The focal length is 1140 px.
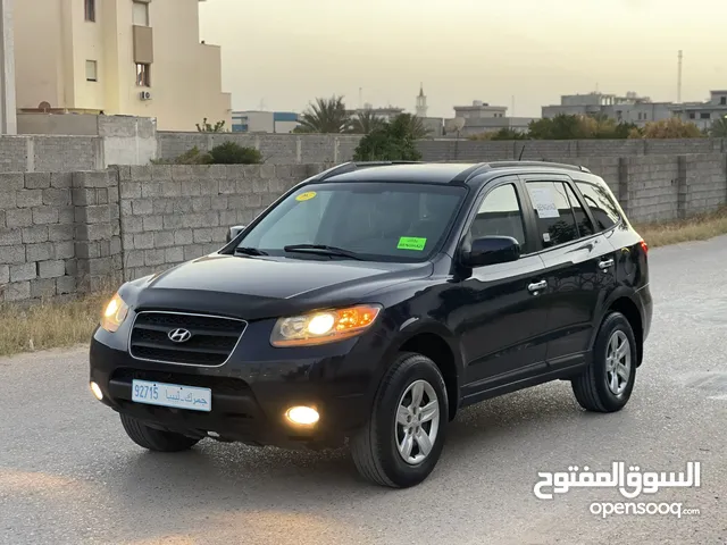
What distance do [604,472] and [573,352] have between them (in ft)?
4.00

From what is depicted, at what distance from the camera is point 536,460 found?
6.63 meters

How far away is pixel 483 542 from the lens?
16.9ft

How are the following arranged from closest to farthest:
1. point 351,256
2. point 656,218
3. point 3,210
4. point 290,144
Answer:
point 351,256
point 3,210
point 656,218
point 290,144

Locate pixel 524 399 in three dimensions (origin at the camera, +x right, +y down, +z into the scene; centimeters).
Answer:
(117, 93, 837)

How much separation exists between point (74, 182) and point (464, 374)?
8.62 m

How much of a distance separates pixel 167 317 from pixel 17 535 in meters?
1.30

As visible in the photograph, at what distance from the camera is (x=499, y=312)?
21.9 feet

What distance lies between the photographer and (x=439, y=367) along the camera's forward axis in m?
6.33

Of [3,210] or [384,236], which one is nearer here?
[384,236]

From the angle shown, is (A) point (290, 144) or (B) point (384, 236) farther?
(A) point (290, 144)

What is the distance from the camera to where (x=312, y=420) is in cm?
553

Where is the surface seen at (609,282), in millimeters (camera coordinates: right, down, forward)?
(1676, 66, 7801)

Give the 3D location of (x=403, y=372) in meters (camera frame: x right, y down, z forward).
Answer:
(0.20, 0.51, 5.79)

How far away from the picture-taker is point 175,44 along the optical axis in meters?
78.2

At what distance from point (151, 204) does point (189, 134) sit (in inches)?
1850

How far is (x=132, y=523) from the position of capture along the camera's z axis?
5402 mm

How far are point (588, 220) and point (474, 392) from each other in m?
2.05

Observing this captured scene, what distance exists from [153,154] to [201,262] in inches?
2104

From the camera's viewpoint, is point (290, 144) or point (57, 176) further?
point (290, 144)

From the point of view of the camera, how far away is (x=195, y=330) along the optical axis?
18.8ft

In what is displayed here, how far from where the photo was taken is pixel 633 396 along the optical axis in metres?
8.41

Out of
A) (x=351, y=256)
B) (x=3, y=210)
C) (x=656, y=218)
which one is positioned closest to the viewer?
(x=351, y=256)
